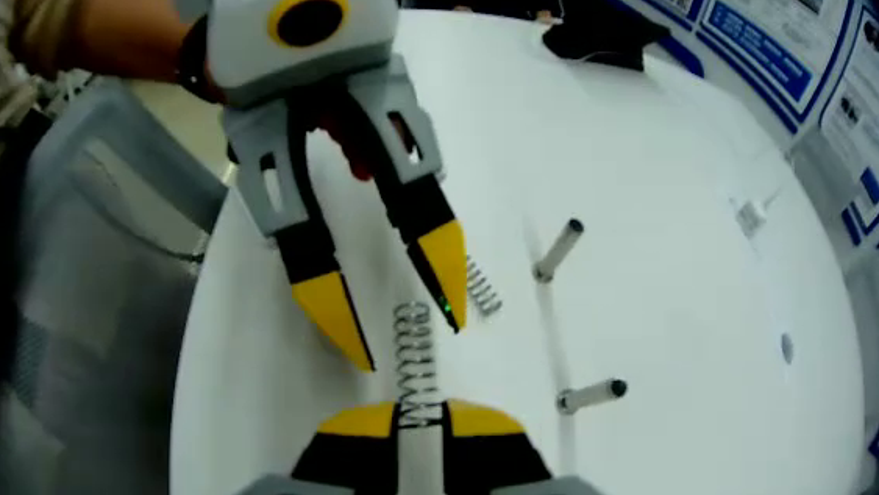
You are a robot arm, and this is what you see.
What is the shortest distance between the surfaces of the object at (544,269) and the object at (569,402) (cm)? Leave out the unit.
8
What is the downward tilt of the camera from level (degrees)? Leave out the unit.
57
